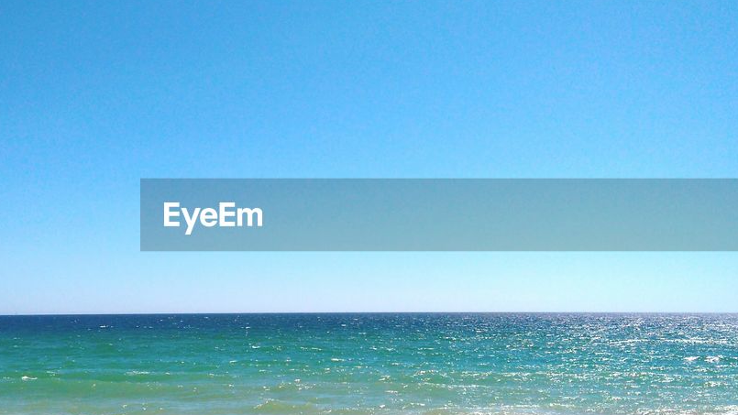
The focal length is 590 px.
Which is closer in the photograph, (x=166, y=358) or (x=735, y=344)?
(x=166, y=358)

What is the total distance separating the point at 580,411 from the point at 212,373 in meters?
20.7

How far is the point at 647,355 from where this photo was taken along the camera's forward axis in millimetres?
51529

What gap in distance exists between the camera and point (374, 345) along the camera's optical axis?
2370 inches

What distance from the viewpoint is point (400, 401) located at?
83.0 feet

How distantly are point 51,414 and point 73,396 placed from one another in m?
4.45

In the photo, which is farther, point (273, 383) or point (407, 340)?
point (407, 340)

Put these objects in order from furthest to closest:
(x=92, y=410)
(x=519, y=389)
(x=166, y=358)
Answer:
(x=166, y=358) > (x=519, y=389) > (x=92, y=410)

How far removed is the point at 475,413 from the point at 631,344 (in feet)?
166

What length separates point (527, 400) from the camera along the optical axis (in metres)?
26.0

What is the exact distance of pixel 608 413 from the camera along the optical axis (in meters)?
23.5

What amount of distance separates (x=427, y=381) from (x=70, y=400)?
57.6 feet

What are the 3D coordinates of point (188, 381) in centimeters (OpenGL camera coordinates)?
(-968, -932, -3078)

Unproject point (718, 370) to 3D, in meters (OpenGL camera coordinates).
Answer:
(21.77, -10.35, -39.43)

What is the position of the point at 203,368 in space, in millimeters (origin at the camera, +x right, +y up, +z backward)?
(-10735, -10424, -37226)

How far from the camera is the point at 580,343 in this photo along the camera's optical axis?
6673 cm

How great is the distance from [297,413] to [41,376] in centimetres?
1851

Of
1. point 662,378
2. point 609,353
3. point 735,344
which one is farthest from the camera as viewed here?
point 735,344

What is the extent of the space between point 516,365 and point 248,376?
18.7m

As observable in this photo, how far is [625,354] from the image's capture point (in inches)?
2095

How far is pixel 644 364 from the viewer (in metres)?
44.2

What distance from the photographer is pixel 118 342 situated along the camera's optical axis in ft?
206

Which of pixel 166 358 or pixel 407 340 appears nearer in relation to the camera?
pixel 166 358
